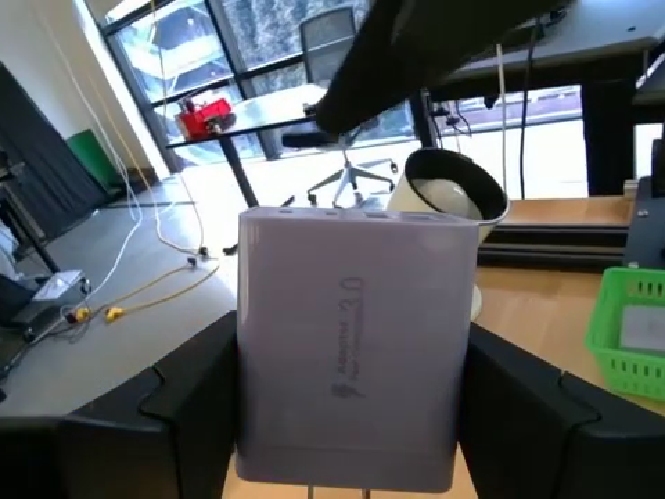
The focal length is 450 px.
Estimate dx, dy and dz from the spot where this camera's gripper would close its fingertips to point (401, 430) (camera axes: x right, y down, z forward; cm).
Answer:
(1.2, 1.5, -2.3)

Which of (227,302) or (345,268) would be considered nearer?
(345,268)

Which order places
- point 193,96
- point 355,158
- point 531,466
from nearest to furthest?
point 531,466, point 355,158, point 193,96

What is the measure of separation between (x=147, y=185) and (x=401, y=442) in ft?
17.812

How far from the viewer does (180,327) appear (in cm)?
236.2

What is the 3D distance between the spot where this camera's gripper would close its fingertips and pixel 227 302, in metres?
2.414

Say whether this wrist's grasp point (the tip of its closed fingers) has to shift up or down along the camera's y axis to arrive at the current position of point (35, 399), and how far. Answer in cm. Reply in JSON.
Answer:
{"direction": "down", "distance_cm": 75.3}

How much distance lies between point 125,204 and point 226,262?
260.5 cm

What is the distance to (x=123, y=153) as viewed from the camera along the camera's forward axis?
4.811 meters

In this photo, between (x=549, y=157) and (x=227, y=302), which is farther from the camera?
(x=549, y=157)

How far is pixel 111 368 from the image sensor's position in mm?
2214

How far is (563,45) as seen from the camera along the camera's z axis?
2.685 ft

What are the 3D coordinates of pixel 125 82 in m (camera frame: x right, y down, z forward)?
(-2.223, -1.791, 4.638)

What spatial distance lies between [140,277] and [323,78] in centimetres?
185.0

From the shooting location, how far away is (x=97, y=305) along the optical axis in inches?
113.27

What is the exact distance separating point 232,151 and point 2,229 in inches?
70.11

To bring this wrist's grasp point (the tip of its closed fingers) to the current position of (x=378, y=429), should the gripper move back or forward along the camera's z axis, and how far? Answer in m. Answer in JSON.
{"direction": "back", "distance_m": 0.023}

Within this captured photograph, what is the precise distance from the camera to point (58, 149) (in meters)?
4.330

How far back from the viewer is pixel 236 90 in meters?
4.149

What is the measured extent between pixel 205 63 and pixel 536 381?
15.089 feet

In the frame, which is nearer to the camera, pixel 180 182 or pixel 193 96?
pixel 193 96

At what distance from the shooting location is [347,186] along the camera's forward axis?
10.355ft

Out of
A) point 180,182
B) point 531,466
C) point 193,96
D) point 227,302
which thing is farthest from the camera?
point 180,182

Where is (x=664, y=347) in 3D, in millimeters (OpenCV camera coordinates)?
(270, 80, 384)

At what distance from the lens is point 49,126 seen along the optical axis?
4.252 meters

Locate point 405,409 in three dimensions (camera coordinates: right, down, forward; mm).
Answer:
(14, 31, 86)

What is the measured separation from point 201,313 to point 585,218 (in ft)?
6.973
